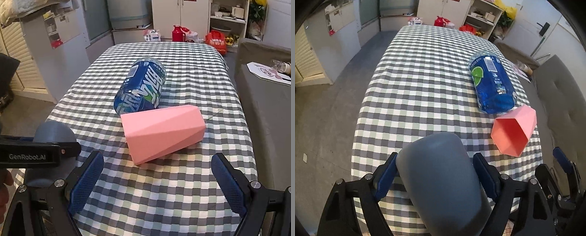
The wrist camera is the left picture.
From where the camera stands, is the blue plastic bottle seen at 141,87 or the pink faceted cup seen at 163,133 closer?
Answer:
The pink faceted cup.
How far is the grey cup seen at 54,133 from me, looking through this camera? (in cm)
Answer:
Around 16.2 cm.
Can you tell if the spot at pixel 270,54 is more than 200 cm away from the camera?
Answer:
No.
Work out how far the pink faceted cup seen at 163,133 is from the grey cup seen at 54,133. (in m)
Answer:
Around 0.136 m.
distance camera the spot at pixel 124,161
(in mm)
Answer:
Around 198 mm.
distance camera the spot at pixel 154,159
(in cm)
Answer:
Around 19.3 cm.
